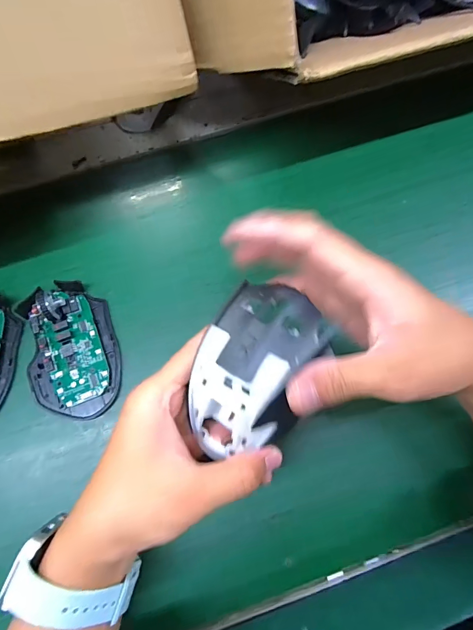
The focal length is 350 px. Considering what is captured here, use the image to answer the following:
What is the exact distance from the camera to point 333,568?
261mm

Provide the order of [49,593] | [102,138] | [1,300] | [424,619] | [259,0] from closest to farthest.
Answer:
[49,593] → [259,0] → [424,619] → [1,300] → [102,138]

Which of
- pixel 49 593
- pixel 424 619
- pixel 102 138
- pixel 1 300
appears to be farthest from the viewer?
pixel 102 138

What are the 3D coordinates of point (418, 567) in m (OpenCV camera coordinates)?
(0.134, 0.186, 0.258)

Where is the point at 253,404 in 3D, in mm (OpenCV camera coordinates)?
(9, 50, 198)

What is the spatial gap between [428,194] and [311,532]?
0.338 meters

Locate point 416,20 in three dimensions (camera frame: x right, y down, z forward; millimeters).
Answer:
(154, -252, 297)

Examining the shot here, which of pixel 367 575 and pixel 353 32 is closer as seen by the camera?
pixel 367 575

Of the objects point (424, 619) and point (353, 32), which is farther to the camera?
point (353, 32)

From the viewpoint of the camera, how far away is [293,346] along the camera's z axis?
202mm

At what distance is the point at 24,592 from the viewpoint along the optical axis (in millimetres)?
189

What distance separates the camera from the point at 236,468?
19.5 cm

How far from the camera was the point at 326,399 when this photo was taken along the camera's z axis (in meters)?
0.181

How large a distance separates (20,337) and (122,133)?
22.8 centimetres

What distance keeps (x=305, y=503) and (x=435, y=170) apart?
345 millimetres

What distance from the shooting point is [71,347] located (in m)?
0.291

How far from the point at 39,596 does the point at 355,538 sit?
0.695ft

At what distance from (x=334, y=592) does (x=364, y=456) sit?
0.320 feet

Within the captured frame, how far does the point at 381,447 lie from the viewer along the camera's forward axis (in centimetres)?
28.4

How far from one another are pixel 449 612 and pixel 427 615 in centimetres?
1.5

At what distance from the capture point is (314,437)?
28.3 centimetres

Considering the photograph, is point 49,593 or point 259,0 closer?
point 49,593

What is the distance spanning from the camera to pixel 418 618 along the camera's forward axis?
249 mm
